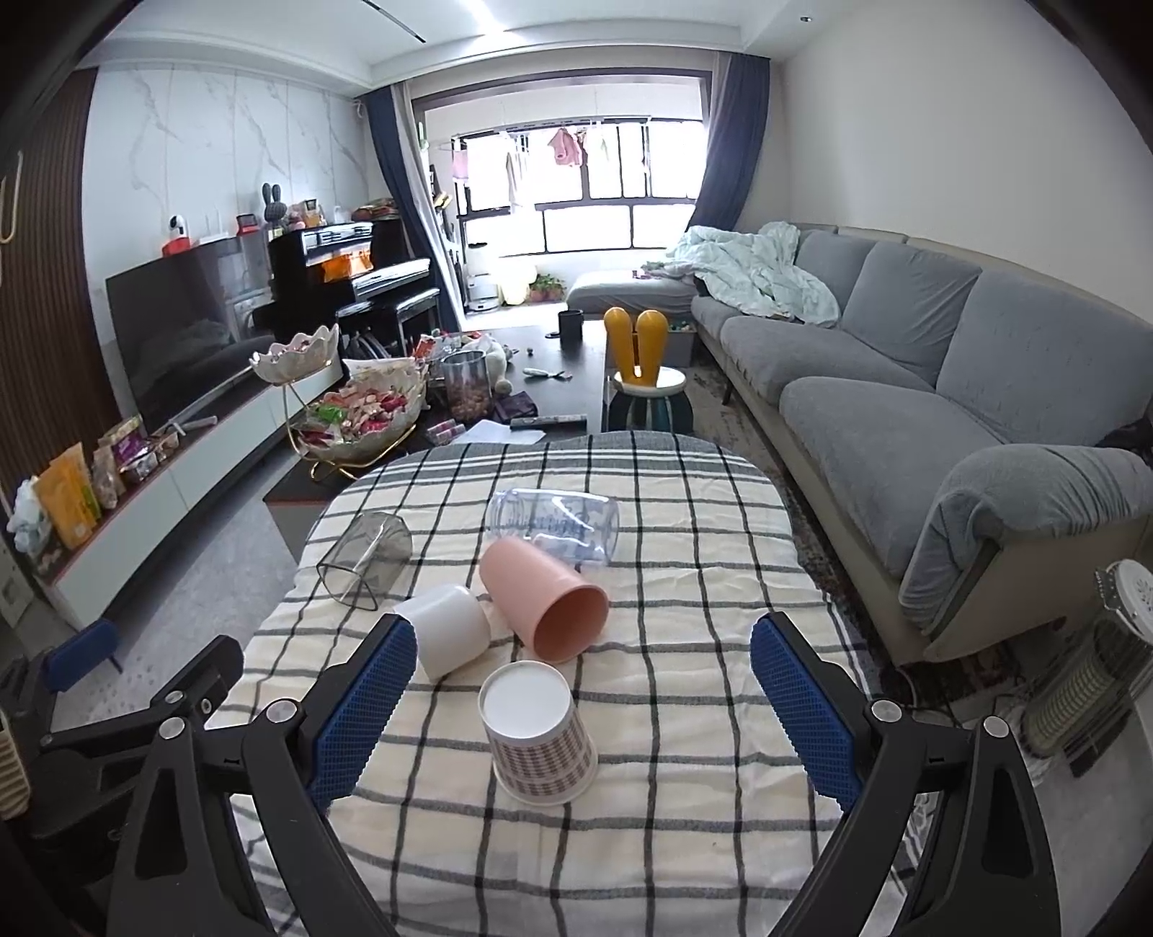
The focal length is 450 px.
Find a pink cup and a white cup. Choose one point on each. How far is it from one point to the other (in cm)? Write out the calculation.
Pink cup: pixel (558, 632), depth ~ 35.7 cm
White cup: pixel (446, 616), depth ~ 31.8 cm
Offset in the image plane ~ 8.6 cm
Depth offset = 35.7 - 31.8 = 3.9 cm
Total distance = sqrt(offset in the image plane**2 + depth offset**2) = sqrt(8.6**2 + 3.9**2) = 9.4 cm
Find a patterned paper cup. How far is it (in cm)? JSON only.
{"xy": [538, 739], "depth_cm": 20.4}
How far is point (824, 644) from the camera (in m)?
0.330
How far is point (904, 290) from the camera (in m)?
1.203
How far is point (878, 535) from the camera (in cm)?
65.5
